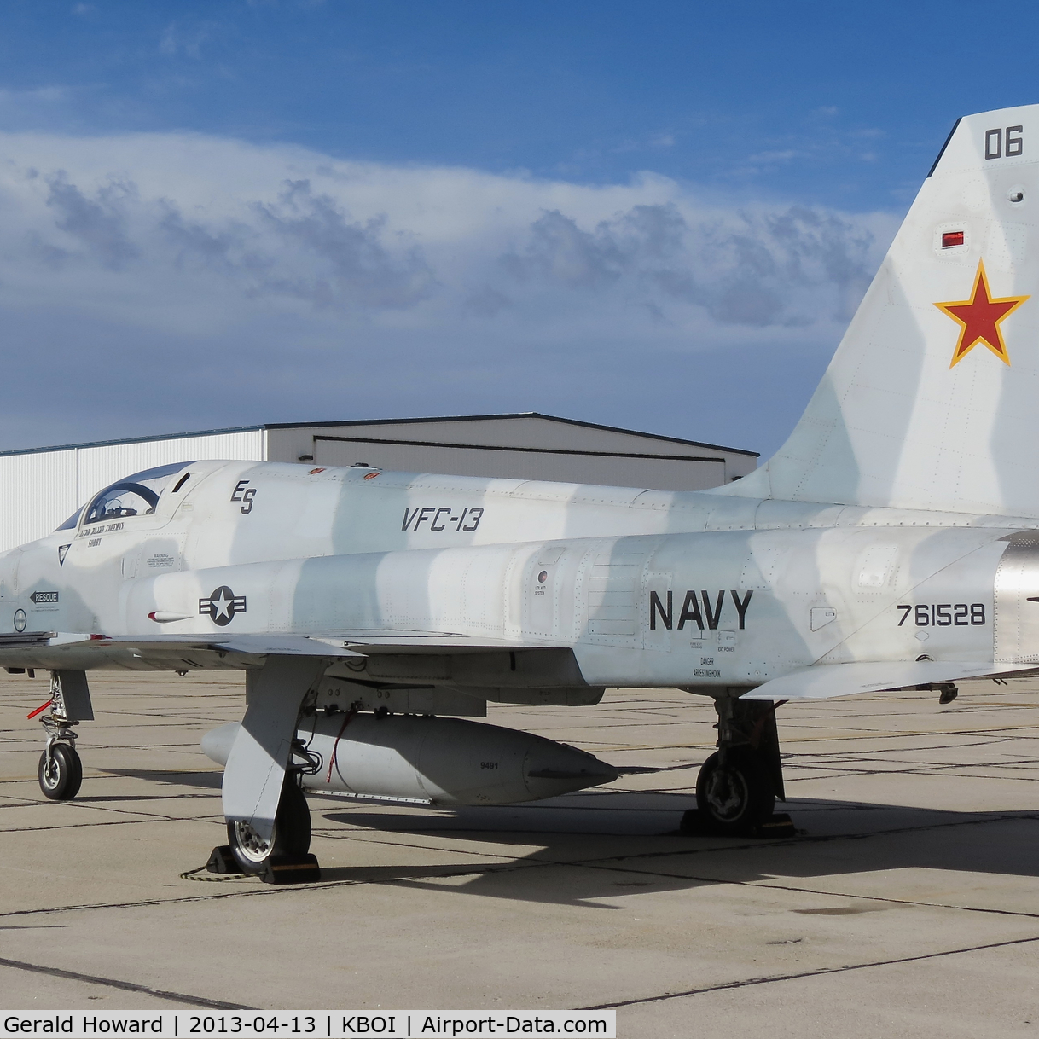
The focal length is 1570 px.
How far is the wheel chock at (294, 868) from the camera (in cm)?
981.2
